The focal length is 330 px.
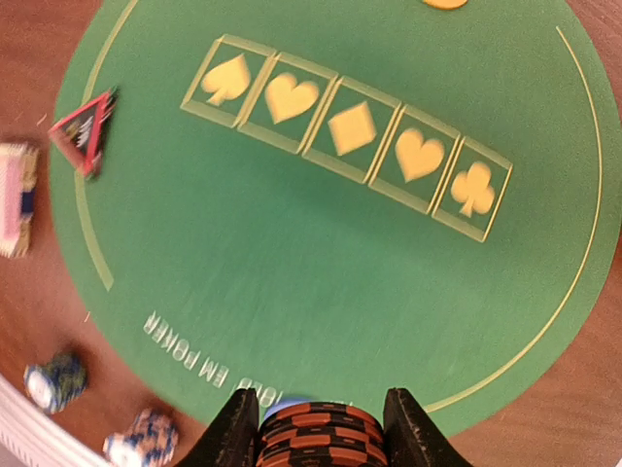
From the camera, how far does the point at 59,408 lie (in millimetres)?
181

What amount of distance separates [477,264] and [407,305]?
0.06 m

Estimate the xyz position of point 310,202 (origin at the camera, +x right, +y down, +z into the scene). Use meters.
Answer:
(-0.003, -0.018, 0.203)

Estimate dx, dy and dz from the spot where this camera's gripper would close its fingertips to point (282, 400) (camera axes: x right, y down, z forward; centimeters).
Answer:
(-2.6, 6.6, 12.2)

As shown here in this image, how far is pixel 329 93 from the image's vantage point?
19.8cm

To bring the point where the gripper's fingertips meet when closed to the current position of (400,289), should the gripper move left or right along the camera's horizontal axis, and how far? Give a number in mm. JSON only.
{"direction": "right", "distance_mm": 53}

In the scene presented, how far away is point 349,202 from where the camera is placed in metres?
0.20

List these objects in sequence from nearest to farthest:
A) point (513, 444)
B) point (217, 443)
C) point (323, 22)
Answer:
point (217, 443) → point (323, 22) → point (513, 444)

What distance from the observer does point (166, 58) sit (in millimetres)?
197

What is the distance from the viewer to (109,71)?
0.650ft

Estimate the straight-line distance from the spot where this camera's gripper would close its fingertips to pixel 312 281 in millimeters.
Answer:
117

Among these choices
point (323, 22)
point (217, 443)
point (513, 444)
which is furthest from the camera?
point (513, 444)

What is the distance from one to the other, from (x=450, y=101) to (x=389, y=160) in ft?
0.20

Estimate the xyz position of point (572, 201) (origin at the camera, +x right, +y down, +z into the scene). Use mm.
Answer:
(198, -23, 200)

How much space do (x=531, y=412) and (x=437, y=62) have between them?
11.50 inches

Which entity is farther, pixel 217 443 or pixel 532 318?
pixel 532 318

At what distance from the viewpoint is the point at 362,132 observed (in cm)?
20.0

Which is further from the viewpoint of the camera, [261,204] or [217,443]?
[261,204]

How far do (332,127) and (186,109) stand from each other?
0.10m

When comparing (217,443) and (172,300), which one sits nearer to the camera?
(217,443)

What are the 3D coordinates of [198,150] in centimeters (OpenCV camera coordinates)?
(-7.6, -5.3, 20.2)

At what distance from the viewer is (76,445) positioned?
227mm

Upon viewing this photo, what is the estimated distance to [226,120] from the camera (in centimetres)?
20.0

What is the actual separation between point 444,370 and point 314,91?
0.691ft

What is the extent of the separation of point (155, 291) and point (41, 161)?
0.512 feet

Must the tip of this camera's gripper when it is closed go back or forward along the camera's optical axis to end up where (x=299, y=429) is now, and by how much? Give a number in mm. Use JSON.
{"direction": "back", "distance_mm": 21}

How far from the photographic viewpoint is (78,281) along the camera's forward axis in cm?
21.1
